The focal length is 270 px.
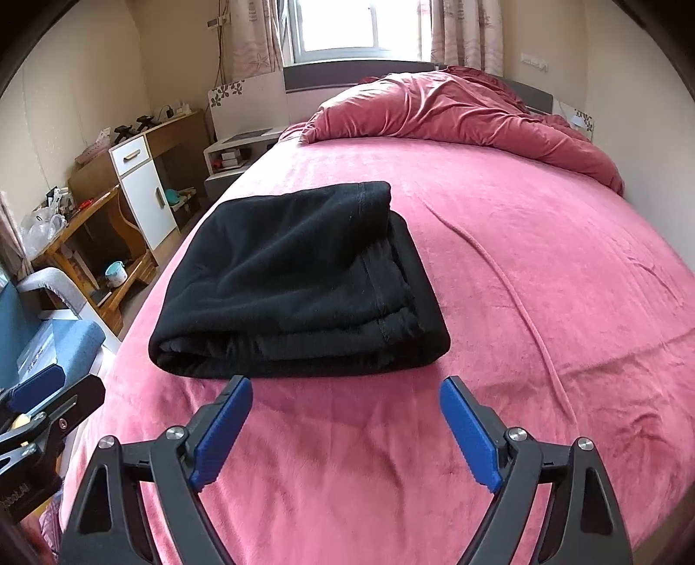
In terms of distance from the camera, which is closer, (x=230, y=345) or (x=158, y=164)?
(x=230, y=345)

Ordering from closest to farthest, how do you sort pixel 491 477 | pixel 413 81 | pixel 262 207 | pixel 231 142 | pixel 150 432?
pixel 491 477 → pixel 150 432 → pixel 262 207 → pixel 413 81 → pixel 231 142

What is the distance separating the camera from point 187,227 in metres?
1.551

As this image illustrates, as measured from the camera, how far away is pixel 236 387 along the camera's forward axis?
10.6 cm

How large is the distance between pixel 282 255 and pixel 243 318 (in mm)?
78

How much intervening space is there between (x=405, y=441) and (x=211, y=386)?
19.9 cm

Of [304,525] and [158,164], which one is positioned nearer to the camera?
[304,525]

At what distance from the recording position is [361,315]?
209mm

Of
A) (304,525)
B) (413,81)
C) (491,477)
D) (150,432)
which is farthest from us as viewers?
(413,81)

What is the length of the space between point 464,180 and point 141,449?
69.6 centimetres

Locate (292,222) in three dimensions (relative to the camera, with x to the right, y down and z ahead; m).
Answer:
(-0.057, -0.086, 0.286)

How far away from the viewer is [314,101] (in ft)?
4.350

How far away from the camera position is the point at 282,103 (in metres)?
1.341

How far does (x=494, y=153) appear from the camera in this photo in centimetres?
77.5

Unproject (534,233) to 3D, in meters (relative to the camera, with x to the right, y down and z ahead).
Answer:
(0.344, -0.122, 0.391)

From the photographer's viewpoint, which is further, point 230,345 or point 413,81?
point 413,81

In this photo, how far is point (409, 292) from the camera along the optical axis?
21.5cm

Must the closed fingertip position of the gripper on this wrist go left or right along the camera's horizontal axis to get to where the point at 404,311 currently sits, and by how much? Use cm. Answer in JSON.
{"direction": "right", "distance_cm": 4.5}

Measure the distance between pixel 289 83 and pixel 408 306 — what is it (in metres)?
1.736

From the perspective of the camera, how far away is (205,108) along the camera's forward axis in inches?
53.79

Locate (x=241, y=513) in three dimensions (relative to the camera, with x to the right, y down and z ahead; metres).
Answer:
(-0.086, 0.177, 0.159)

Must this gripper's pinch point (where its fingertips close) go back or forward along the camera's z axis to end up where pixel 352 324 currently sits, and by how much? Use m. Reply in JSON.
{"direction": "forward", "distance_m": 0.080}

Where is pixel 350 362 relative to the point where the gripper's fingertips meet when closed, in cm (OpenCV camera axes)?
(0.4, 1.8, 10.4)

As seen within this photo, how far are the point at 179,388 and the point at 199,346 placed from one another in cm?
9.0

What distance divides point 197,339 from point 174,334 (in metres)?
0.023

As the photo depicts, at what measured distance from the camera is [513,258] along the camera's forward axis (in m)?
0.342

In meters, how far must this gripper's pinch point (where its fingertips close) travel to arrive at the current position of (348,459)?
0.116
